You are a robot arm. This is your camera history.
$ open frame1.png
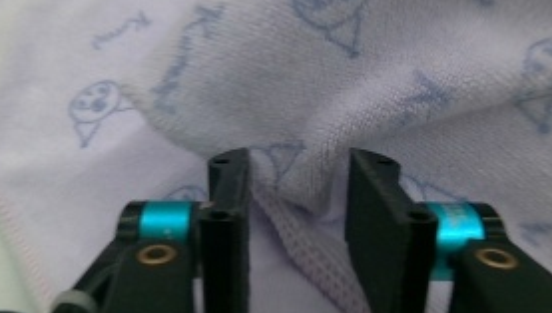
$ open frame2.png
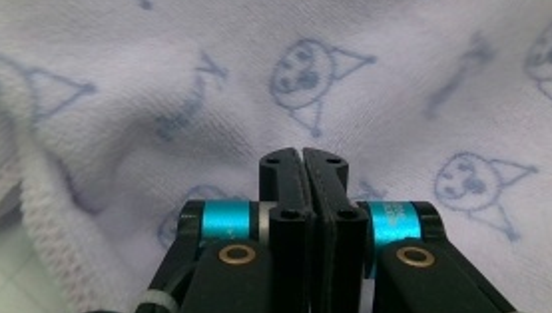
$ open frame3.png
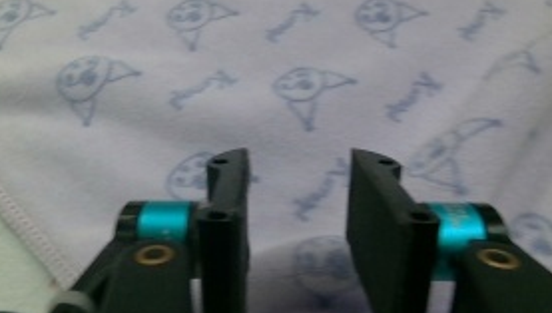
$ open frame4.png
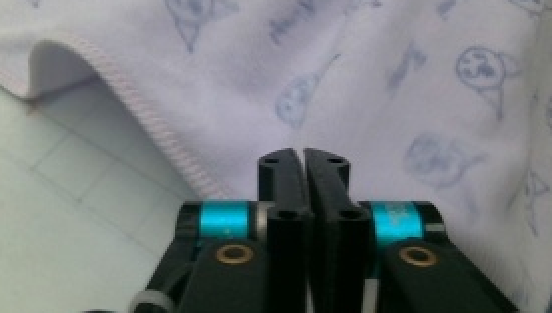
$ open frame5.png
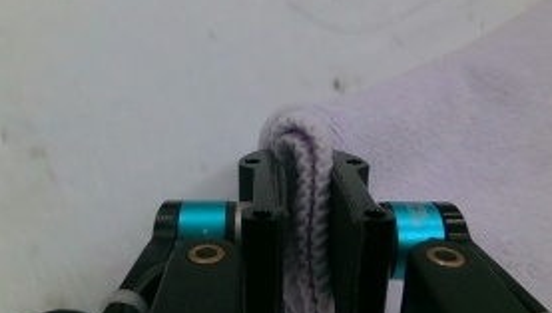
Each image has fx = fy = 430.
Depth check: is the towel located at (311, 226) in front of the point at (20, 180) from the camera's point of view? yes
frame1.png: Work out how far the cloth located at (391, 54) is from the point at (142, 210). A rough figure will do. roughly 3 in
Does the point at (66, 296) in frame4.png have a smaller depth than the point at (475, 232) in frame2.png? no
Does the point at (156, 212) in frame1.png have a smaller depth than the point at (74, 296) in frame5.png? yes
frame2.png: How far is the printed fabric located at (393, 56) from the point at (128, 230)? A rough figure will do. roughly 3 in
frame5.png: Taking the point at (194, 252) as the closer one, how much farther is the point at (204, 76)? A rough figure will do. roughly 4 in
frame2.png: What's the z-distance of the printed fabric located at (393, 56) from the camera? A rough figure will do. roughly 5 in
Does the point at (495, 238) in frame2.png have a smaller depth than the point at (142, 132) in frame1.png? yes
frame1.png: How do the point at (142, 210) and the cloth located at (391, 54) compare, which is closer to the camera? the point at (142, 210)
